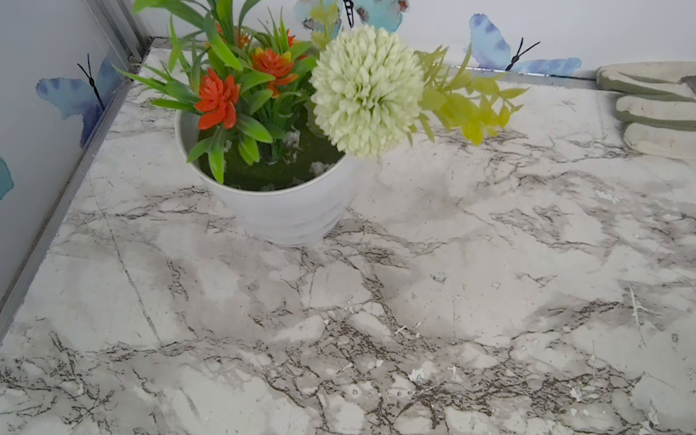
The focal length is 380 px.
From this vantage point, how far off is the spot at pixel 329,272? From where the picture was taken, the spot at pixel 329,272 is about 33.2 centimeters away.
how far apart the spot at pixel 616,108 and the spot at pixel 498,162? The straight-line distance between the spot at pixel 616,108 and the spot at pixel 498,162 is 15.1 centimeters.
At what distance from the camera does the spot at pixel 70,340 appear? The photo places the spot at pixel 70,340 at a depth of 30.9 centimeters.
